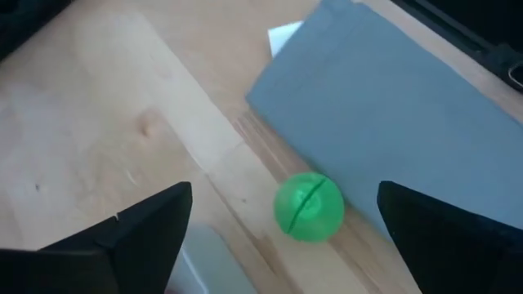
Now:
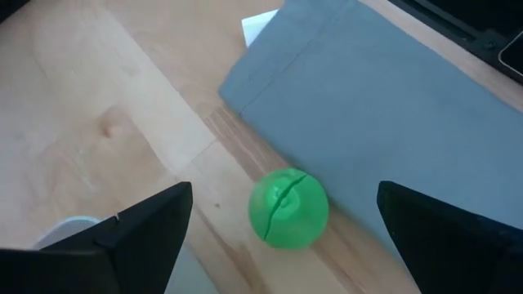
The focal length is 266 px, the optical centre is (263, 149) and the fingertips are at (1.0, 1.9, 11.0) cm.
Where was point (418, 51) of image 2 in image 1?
[432, 64]
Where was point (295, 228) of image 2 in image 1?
[316, 225]
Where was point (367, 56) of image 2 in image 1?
[383, 68]
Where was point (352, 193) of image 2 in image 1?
[366, 195]
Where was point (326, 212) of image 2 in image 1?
[342, 212]
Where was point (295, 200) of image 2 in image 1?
[316, 203]
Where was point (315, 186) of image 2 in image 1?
[333, 190]
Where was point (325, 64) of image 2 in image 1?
[345, 75]
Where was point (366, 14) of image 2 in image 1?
[384, 26]
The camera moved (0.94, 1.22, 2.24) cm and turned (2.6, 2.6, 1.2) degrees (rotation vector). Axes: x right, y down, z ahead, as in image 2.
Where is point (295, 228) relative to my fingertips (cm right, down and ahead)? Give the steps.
In image 1: (316, 225)
Lens distortion: small
Without the rotation = (316, 225) rotated by (-2.6, -2.6, -1.2) degrees = (306, 237)
Disparity in x = 306 − 295 = 11 px
Pixels from centre = 306 − 263 = 43 px
Depth = (focal length × move right − pixels from centre × move ahead) / disparity = (266 × 0.94 − 43 × 2.24) / 11 = (250.04 − 96.32) / 11 = 153.72 / 11 = 14.0 cm
Right of the camera = (x − centre x) × depth / focal length = (295 − 263) × 14.0 / 266 = 1.7 cm
Down from the camera = (y − centre y) × depth / focal length = (228 − 149) × 14.0 / 266 = 4.2 cm
From the fingertips = (right, down, depth) − fingertips = (1.7, 4.2, 14.0) − (1.0, 1.9, 11.0) = (0.7, 2.3, 3.0) cm
Is that point where the fingertips would close? no
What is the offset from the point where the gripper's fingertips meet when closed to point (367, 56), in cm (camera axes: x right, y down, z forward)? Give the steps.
In image 1: (383, 68)
Lens distortion: small
Without the rotation = (383, 68) rotated by (-2.6, -2.6, -1.2) degrees = (366, 80)
Disparity in y = 80 − 56 = 24 px
Pixels from centre = 80 − 149 = -69 px
Depth = (focal length × move down − pixels from centre × move ahead) / disparity = (266 × 1.22 − (-69) × 2.24) / 24 = (324.52 − (-154.56)) / 24 = 479.08 / 24 = 20.0 cm
Right of the camera = (x − centre x) × depth / focal length = (367 − 263) × 20.0 / 266 = 7.8 cm
Down from the camera = (y − centre y) × depth / focal length = (56 − 149) × 20.0 / 266 = -7.0 cm
From the fingertips = (right, down, depth) − fingertips = (7.8, -7.0, 20.0) − (1.0, 1.9, 11.0) = (6.8, -8.9, 9.0) cm
Is that point where the fingertips would close? no
